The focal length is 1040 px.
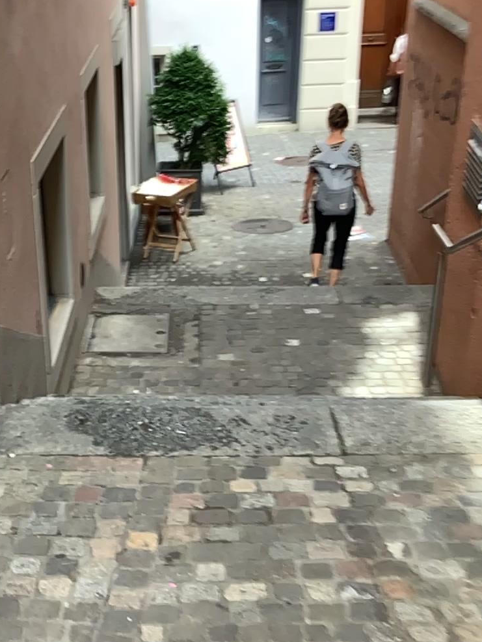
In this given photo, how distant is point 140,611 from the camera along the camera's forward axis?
8.54 feet

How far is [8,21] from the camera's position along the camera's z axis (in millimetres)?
4041

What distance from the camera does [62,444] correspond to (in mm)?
3582

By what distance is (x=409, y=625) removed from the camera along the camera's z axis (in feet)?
8.37

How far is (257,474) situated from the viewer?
340 cm

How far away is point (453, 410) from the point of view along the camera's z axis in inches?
154

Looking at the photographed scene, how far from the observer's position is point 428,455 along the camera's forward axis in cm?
355

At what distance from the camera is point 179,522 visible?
121 inches

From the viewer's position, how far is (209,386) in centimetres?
453
